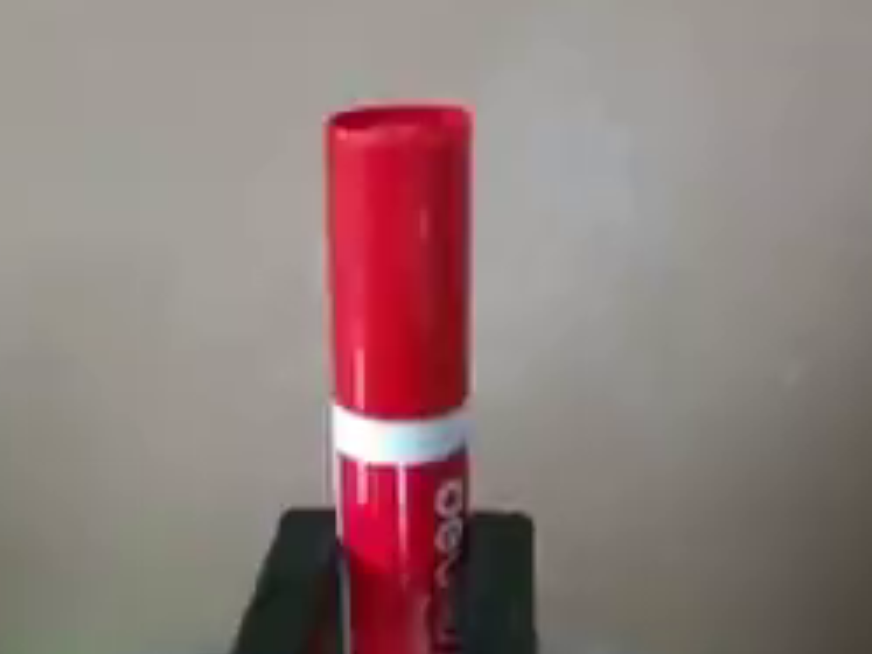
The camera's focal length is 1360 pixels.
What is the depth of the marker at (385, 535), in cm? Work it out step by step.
True size ≈ 1.3 cm
Edge pixels: (341, 535), (464, 535)
Size in pixels = 464 − 341 = 123 px
Distance from the camera = focal length × true size / size in pixels = 1360 × 1.3 / 123 = 14.4 cm
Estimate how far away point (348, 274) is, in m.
0.140
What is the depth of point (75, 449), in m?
0.596
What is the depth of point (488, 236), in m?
0.532
